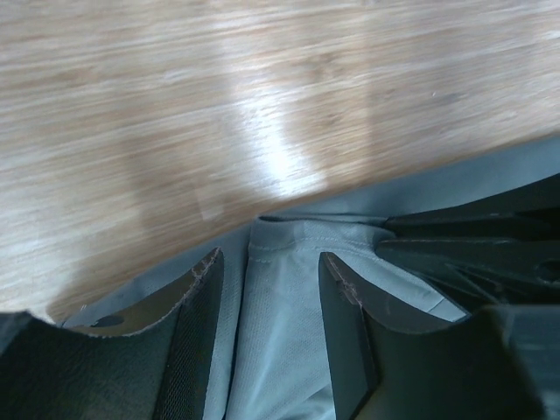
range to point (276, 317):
17.6 centimeters
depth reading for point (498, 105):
21.8 centimeters
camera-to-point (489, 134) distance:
22.4 centimeters
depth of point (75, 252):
14.3 centimeters
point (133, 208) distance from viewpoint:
14.6 centimeters
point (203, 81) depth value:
14.0 centimeters
